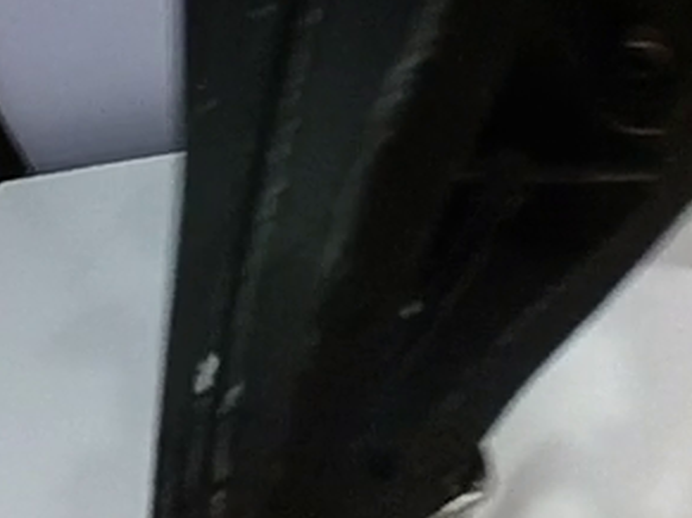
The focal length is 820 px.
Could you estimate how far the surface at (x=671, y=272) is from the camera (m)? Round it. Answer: 0.50
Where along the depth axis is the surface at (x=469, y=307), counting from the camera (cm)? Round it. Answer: 8
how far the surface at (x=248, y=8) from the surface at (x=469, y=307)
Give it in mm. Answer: 37
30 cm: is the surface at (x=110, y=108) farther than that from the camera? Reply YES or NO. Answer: YES
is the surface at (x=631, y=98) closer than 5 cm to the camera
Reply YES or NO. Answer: NO
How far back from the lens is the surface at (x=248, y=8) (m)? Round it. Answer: 0.07
